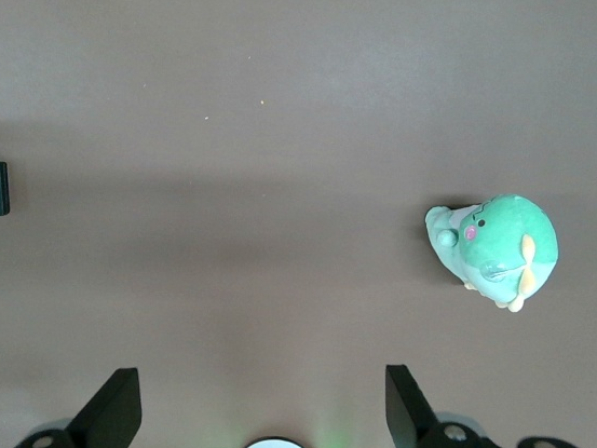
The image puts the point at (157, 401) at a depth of seventy-two centimetres.
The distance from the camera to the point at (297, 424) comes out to seventy-two centimetres.
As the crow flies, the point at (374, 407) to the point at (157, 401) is thirty-seven centimetres.
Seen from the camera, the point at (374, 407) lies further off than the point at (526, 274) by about twenty-six centimetres.
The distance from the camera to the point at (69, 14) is fifty-six centimetres.
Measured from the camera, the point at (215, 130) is sixty centimetres away.
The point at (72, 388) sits seventy-two centimetres from the camera.
